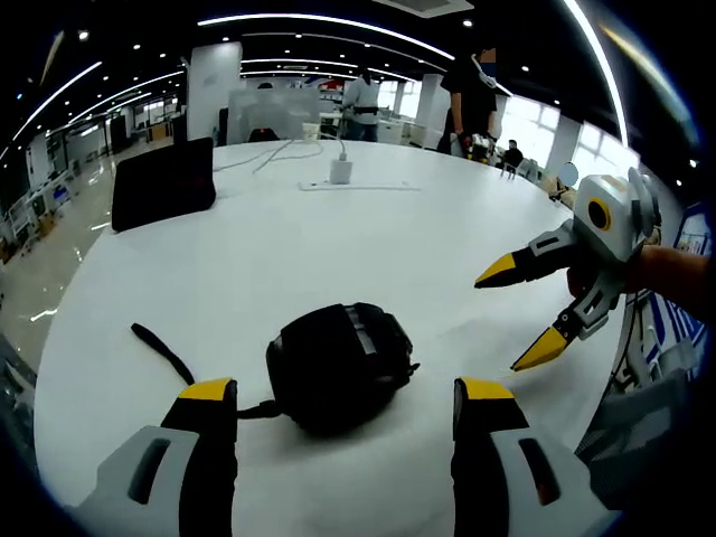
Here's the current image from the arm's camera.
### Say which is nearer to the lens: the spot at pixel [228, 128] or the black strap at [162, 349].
The black strap at [162, 349].

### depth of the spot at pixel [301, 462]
5.0 inches.

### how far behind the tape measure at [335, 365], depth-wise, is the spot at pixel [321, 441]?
1.4 inches.

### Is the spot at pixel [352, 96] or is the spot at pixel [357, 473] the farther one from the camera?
The spot at pixel [352, 96].

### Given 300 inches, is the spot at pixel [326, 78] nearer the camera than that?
Yes.

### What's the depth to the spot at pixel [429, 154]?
42.0 inches.

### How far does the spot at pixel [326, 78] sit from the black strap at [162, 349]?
275.5 inches.

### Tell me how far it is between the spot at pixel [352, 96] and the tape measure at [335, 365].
122.1 inches.

